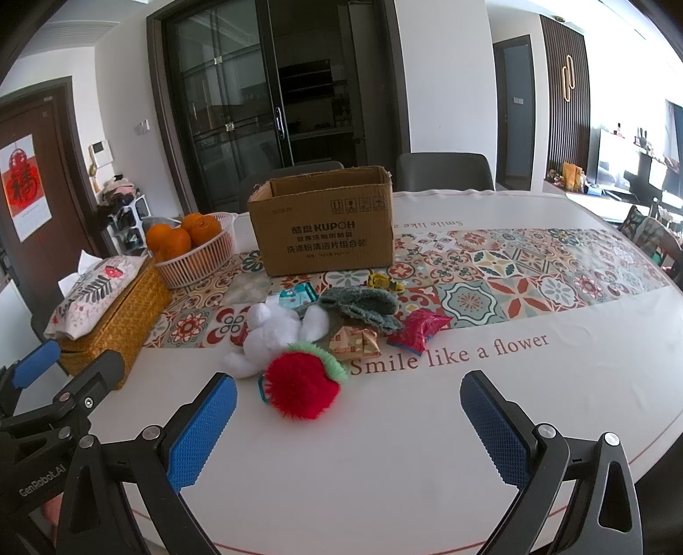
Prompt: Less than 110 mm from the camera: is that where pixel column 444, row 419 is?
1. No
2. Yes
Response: 1.

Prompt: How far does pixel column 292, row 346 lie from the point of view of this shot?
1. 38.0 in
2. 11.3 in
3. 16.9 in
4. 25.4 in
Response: 2.

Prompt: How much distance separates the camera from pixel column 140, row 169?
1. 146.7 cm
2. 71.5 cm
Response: 1.

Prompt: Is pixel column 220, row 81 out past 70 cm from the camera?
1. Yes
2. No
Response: 1.

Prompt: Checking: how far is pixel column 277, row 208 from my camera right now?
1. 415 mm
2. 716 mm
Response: 1.

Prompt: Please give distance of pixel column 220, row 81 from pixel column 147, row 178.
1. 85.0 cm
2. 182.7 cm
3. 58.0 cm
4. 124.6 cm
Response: 1.

